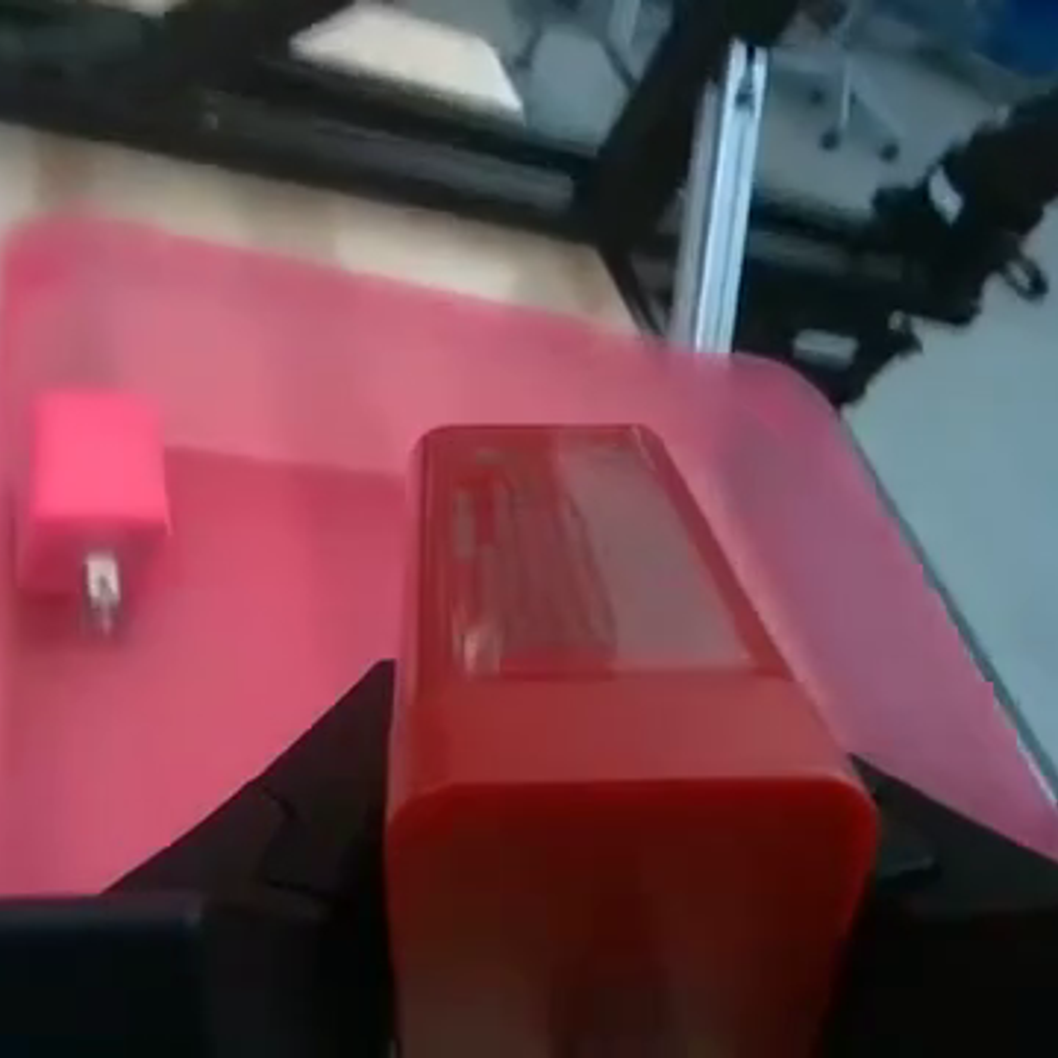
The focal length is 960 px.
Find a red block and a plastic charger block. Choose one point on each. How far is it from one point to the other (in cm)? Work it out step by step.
Red block: pixel (95, 512), depth: about 22.0 cm
Plastic charger block: pixel (633, 818), depth: about 5.8 cm
Gap in the image plane: about 9.7 cm
Depth gap = 22.0 - 5.8 = 16.2 cm
Distance = sqrt(gap in the image plane^2 + depth gap^2) = sqrt(9.7^2 + 16.2^2) = 18.9 cm
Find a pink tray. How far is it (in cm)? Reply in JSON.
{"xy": [298, 362], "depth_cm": 27.5}
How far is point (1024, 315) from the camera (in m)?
2.799
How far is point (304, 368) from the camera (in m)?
0.277
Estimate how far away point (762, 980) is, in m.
0.063
